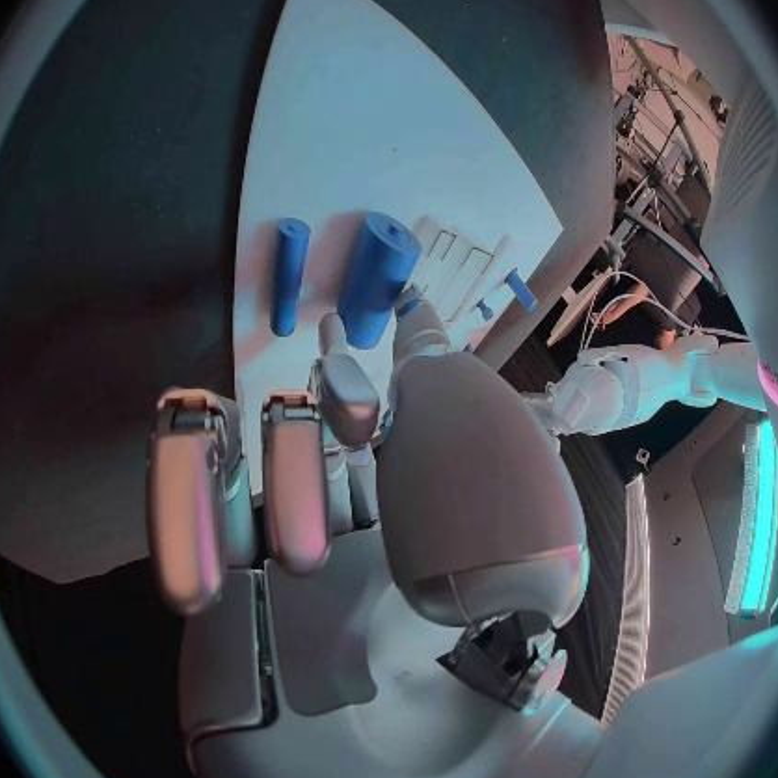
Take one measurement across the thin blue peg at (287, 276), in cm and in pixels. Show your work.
Real size ≈ 5.0 cm
Opposite edges: (280, 336), (295, 218)
Size in pixels = √((295 - 280)² + (336 - 218)²) = 119 px
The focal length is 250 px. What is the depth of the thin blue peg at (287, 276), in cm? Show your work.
Depth = focal length × real size / size in pixels = 250 × 5.0 / 119 = 10.5 cm
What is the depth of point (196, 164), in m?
0.06
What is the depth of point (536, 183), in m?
0.18
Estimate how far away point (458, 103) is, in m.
0.10
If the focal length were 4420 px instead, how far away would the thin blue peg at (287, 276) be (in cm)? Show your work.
Depth = focal length × real size / size in pixels = 4420 × 5.0 / 119 = 185.7 cm
